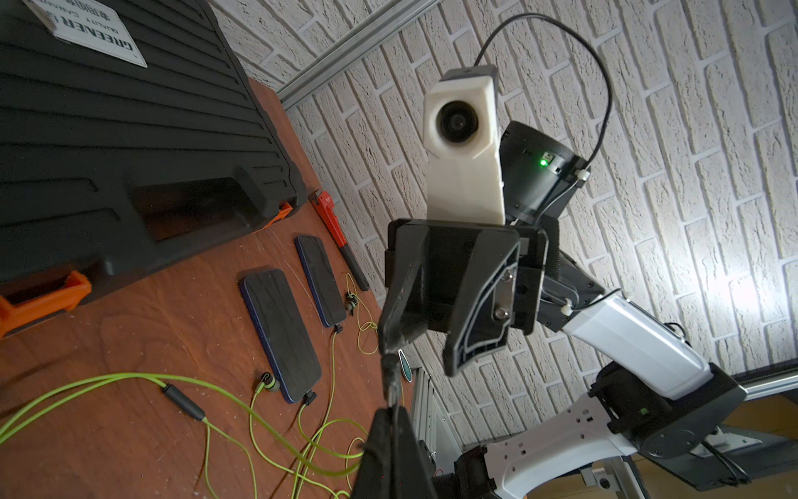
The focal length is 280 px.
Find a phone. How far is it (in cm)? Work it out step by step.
Position in the image: (267, 295)
Opposite edges: (258, 272), (307, 392)
Size in the image = √((307 - 258)² + (392 - 272)²) = 130 px
Real size ≈ 14.5 cm
Distance = focal length × real size / size in the image = 280 × 14.5 / 130 = 31.2 cm
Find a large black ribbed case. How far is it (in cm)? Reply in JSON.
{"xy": [148, 167], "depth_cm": 18.2}
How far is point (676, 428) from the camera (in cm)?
33.2
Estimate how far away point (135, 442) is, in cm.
18.1
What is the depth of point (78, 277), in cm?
13.4
